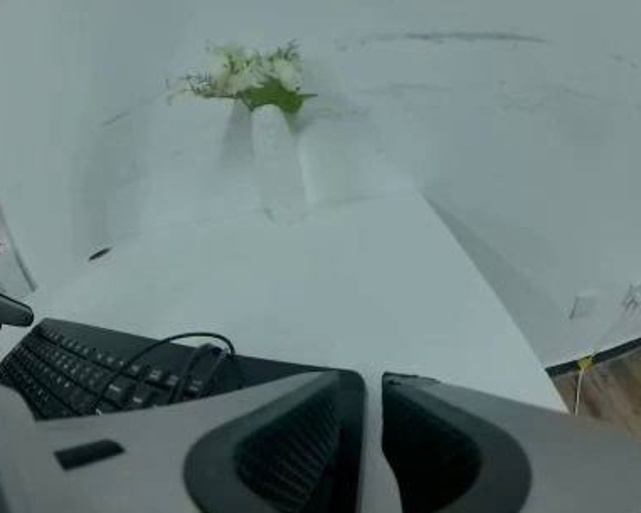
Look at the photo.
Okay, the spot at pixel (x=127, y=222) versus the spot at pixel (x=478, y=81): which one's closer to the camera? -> The spot at pixel (x=478, y=81)
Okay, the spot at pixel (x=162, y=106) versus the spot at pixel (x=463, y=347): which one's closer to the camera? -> The spot at pixel (x=463, y=347)
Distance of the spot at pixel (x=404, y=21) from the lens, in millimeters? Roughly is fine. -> 342 mm
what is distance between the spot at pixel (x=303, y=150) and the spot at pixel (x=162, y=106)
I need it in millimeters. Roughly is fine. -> 347 mm
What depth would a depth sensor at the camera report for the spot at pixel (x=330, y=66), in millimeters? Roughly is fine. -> 404 mm
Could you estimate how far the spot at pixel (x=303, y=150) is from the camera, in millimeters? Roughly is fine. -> 481 mm
